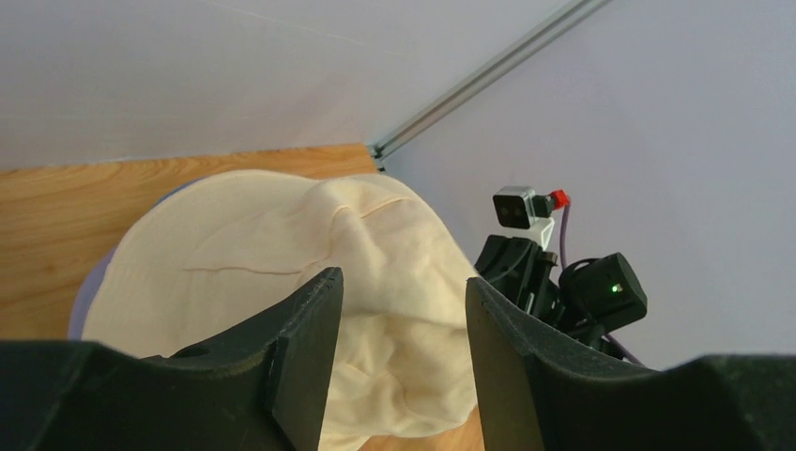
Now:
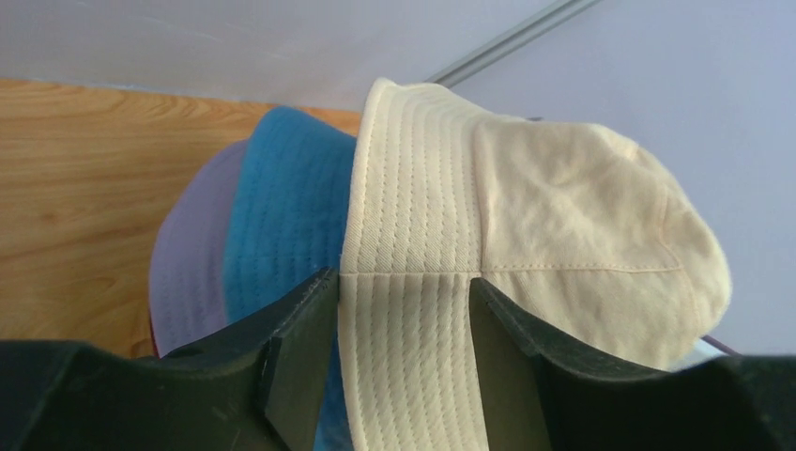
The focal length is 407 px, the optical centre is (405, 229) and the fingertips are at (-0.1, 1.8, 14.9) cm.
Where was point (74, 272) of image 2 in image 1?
[66, 307]
